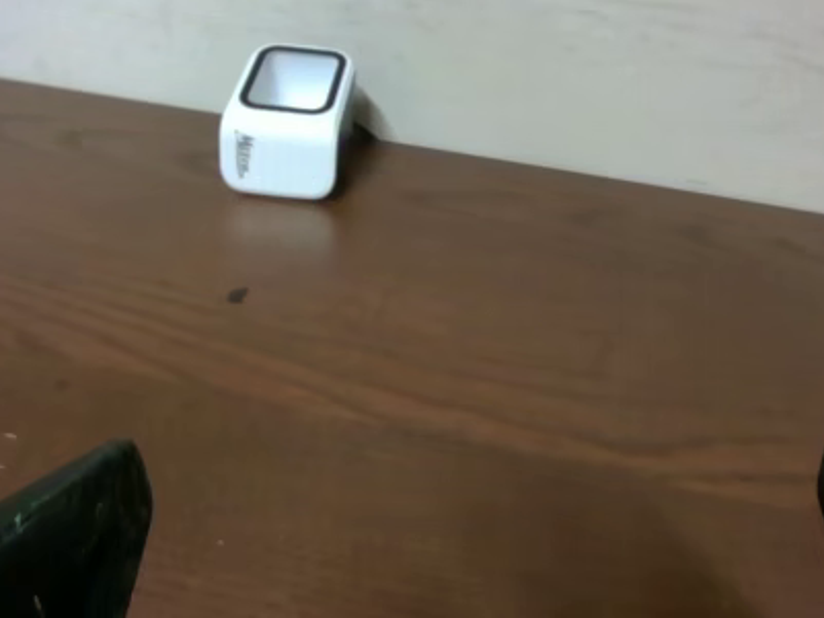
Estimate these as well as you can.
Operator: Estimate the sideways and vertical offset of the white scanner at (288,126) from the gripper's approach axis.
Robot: 13.2 cm to the left, 4.8 cm down.
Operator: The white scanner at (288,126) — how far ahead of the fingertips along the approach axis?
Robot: 39.2 cm.
